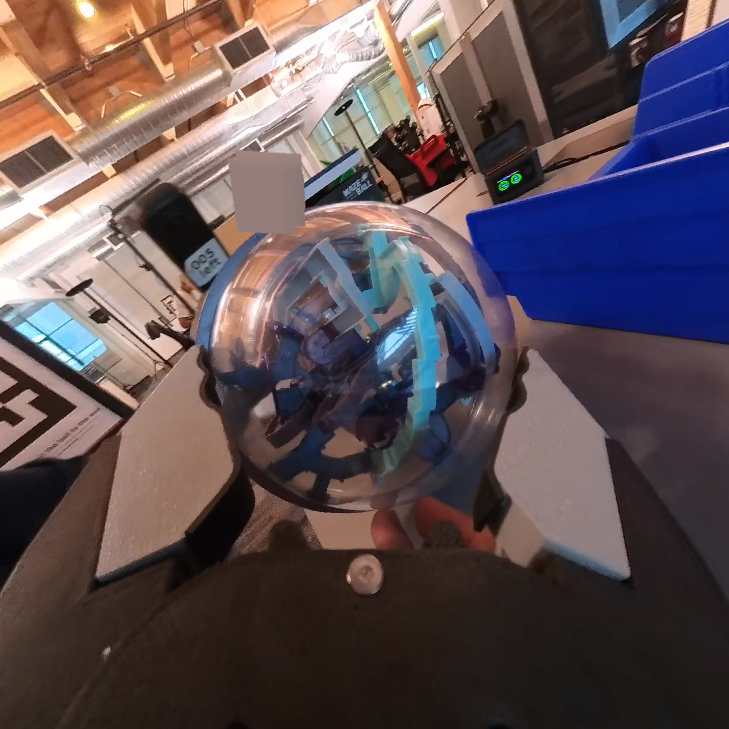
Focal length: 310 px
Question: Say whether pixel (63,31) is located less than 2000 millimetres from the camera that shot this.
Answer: No.

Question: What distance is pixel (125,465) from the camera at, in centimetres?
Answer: 7.2 centimetres.

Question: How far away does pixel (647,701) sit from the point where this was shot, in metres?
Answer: 0.039 metres.

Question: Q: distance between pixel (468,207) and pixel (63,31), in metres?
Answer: 4.966 metres.

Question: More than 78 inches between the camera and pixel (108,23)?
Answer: Yes.

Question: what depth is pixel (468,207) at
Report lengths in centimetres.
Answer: 58.8 centimetres.

